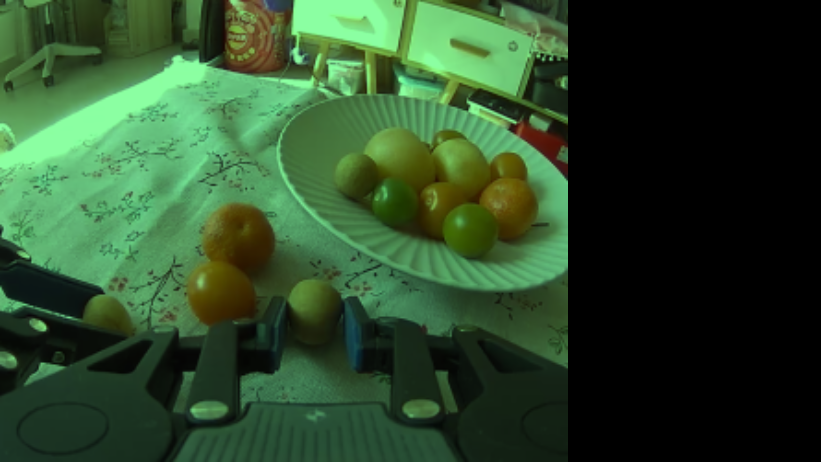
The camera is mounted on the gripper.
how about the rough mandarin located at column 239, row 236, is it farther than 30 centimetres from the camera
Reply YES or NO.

NO

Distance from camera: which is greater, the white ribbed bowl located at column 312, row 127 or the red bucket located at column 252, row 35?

red bucket

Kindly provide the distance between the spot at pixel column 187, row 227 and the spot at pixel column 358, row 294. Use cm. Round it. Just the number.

11

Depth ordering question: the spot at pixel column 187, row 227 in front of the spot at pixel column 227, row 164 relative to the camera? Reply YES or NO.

YES

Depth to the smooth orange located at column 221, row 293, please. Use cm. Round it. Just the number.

15

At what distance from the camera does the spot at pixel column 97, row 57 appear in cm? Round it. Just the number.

145

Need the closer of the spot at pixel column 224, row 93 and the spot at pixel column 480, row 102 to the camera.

spot at pixel column 224, row 93

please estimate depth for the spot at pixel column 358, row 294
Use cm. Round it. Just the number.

18

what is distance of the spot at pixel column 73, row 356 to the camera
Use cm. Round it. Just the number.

11

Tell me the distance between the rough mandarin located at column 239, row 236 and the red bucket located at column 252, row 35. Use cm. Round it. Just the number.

126

